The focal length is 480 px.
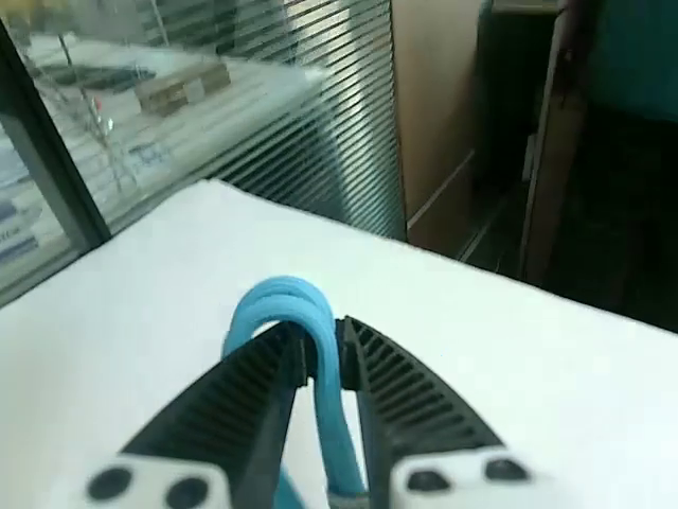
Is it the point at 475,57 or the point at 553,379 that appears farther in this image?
the point at 475,57

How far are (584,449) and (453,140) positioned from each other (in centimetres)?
123.9

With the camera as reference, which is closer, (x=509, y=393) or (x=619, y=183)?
(x=509, y=393)

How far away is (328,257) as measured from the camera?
1.935 feet

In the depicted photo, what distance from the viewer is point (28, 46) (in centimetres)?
56.4

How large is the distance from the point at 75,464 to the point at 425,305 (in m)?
0.357

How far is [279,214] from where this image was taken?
0.673 m

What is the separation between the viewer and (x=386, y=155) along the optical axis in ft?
4.079

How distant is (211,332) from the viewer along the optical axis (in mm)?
514

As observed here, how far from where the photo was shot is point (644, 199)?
3.188 ft

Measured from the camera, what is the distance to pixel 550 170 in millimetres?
1199

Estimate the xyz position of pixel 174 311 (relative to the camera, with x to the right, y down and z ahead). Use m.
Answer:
(-0.199, 0.064, 0.546)

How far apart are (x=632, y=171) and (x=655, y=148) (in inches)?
2.58

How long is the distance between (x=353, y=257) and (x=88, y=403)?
31.7 cm

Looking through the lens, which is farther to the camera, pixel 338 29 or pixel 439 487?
pixel 338 29

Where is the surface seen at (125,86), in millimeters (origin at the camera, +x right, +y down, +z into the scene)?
(-318, -240, 683)

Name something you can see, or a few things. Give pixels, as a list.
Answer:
- cord (288,309)

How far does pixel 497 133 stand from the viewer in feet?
5.785
